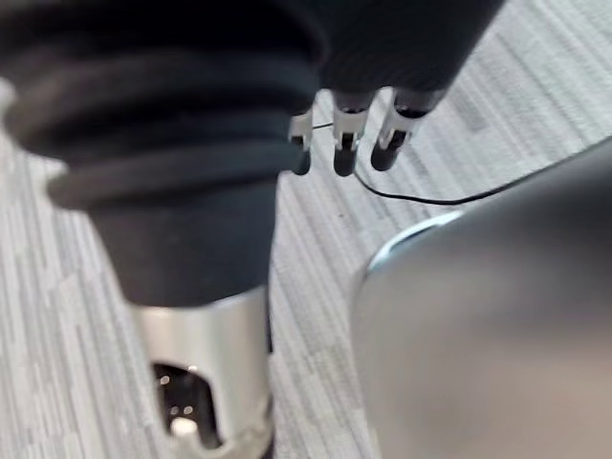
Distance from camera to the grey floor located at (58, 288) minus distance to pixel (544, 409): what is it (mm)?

Close to 890 millimeters.

